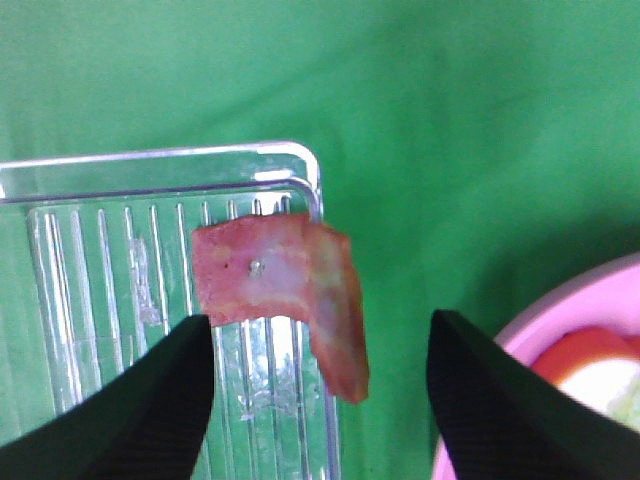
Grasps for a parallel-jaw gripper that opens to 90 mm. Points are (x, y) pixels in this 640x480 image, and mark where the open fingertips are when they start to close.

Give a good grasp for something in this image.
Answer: [[277, 294], [400, 284]]

